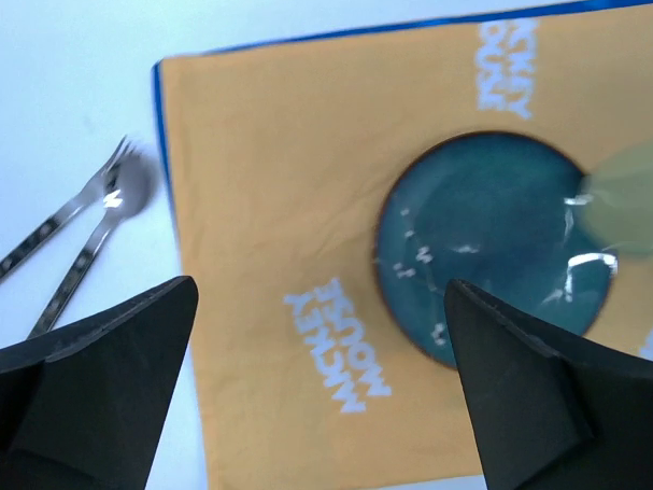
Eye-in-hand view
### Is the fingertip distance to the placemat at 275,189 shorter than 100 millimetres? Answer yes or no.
no

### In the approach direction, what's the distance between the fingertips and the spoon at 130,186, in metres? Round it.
0.19 metres

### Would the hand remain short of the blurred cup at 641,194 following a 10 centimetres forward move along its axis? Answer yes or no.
yes

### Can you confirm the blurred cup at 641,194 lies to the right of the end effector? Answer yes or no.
yes

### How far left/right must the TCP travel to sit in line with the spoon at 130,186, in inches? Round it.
left 7 inches

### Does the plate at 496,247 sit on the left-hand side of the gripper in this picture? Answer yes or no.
no

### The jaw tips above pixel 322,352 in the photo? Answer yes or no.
yes

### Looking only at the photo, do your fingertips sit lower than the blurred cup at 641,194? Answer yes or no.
yes

